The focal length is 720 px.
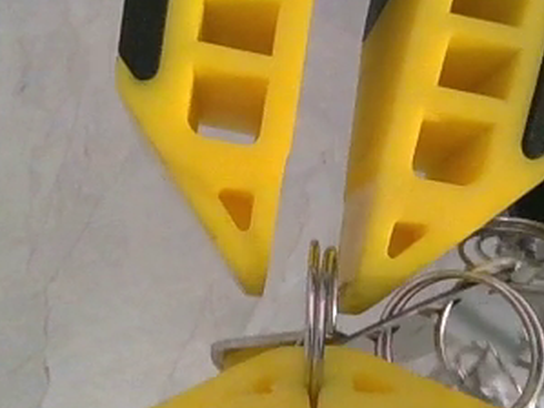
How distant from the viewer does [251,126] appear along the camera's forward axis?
0.357 ft

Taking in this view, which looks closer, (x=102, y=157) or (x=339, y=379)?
(x=339, y=379)

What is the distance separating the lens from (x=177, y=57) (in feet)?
0.31

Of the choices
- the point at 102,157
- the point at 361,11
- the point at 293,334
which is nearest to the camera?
the point at 293,334

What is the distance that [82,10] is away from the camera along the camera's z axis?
529 millimetres

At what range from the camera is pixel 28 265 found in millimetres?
395

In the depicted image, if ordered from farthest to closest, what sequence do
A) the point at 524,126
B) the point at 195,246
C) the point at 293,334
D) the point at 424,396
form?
1. the point at 195,246
2. the point at 293,334
3. the point at 524,126
4. the point at 424,396

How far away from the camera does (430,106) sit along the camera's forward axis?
0.10m

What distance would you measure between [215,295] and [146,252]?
4.7 centimetres

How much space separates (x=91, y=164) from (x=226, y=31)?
0.35 meters

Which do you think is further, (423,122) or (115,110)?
(115,110)

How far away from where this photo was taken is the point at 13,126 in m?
0.46

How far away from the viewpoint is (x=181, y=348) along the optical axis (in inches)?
14.42

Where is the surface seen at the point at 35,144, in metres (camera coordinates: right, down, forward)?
(-0.146, -0.037, 0.448)

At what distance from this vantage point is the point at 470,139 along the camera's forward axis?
10.3 cm

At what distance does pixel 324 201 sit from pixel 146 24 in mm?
330

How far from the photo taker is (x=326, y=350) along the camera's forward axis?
0.09 metres

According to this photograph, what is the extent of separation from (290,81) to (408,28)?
0.02m

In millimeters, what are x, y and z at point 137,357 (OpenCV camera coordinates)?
(-65, 74, 364)

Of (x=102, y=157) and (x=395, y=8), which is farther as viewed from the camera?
(x=102, y=157)

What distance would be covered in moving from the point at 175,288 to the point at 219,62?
30.1 centimetres

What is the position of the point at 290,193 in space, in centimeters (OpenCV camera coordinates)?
(1.1, -0.7, 42.4)

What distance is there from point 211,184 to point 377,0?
6.7cm
